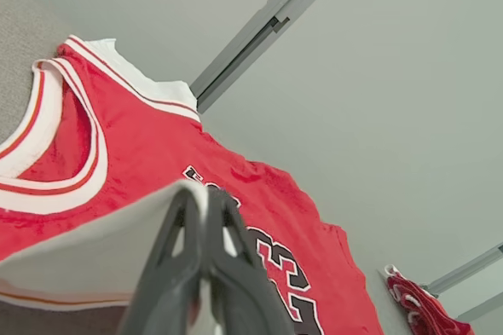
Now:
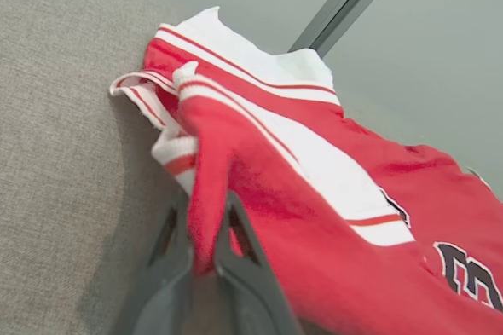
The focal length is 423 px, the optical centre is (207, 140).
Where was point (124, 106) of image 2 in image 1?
[26, 83]
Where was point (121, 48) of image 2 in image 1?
[28, 46]
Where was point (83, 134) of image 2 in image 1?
out of view
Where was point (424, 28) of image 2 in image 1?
[289, 94]
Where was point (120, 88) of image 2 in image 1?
[23, 70]
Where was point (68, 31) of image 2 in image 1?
out of view
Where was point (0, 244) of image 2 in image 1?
out of view
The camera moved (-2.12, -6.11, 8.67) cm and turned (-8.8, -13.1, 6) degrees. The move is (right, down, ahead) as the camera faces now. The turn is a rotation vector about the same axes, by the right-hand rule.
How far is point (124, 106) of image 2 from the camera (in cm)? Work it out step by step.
In image 1: (26, 83)
Lens distortion: small
Without the rotation = (26, 83) rotated by (8.8, 13.1, -6) degrees = (121, 35)
Parallax in y = 35 - 106 = -71 px
Pixels from centre = 35 - 140 = -105 px
Depth = (focal length * move down - pixels from centre * move ahead) / parallax = (423 * (-6.11) - (-105) * 8.67) / (-71) = (-2584.53 - (-910.35)) / (-71) = -1674.18 / (-71) = 23.6 cm
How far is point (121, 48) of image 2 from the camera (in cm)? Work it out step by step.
In image 1: (28, 46)
Lens distortion: small
Without the rotation = (28, 46) rotated by (8.8, 13.1, -6) degrees = (117, -2)
Parallax in y = -2 - 48 = -50 px
Pixels from centre = -2 - 140 = -142 px
Depth = (focal length * move down - pixels from centre * move ahead) / parallax = (423 * (-6.11) - (-142) * 8.67) / (-50) = (-2584.53 - (-1231.14)) / (-50) = -1353.39 / (-50) = 27.1 cm
